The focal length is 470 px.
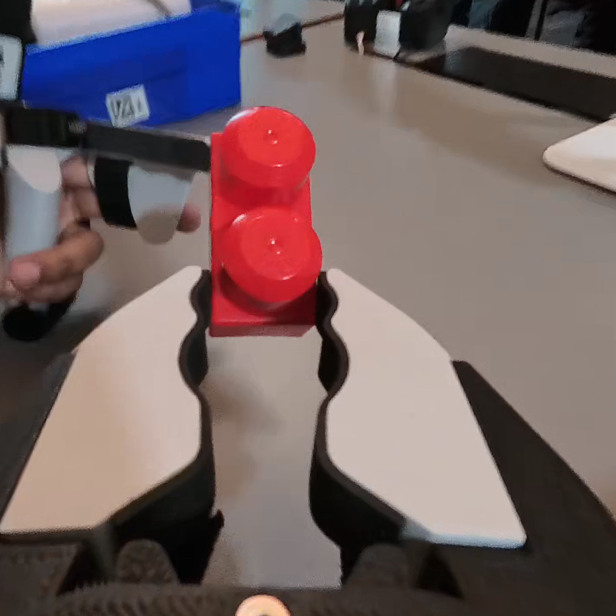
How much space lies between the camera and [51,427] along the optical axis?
0.245ft

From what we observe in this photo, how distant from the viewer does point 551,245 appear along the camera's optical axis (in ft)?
1.05

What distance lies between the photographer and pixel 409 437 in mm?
80

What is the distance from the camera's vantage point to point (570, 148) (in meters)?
0.41

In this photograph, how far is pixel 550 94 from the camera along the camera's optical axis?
0.51 m

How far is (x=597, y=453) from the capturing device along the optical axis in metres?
0.21

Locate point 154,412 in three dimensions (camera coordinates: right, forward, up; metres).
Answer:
(-0.027, 0.080, -0.018)

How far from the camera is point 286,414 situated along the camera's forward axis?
23.0 centimetres

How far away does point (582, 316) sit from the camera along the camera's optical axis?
271 mm

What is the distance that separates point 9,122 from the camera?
213 mm
